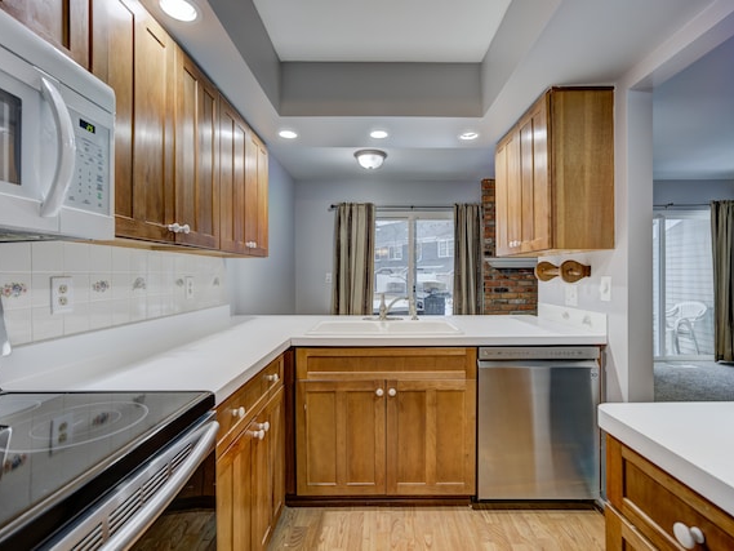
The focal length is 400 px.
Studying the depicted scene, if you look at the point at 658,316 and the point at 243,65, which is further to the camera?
the point at 658,316

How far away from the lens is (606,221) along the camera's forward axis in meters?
1.91

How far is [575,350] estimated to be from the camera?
6.41 ft

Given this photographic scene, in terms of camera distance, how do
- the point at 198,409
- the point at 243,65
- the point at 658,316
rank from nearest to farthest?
the point at 198,409, the point at 243,65, the point at 658,316

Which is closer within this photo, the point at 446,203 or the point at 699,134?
the point at 699,134

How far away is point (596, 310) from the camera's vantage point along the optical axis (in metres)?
2.06

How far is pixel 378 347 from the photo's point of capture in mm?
2023

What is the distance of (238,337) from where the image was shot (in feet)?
6.64

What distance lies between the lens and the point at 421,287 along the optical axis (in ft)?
16.3

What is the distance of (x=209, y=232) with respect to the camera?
1.75 meters

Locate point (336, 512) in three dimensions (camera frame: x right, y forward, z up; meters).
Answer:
(-0.16, 2.05, -1.23)

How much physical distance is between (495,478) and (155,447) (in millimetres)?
1769

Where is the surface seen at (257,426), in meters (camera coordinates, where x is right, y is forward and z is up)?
(-0.41, 1.51, -0.57)

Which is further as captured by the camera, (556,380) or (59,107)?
(556,380)

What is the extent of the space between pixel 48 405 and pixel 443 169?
13.0 feet

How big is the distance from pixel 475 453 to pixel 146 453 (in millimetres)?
1686

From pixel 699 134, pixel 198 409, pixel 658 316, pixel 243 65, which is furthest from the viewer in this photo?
pixel 658 316

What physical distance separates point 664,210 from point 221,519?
18.4 ft

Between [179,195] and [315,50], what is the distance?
1.24 meters

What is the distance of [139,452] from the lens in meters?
0.75

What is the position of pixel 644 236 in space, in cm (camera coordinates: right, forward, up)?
(131, 180, 18)

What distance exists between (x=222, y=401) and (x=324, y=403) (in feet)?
3.07

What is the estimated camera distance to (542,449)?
1.98 metres
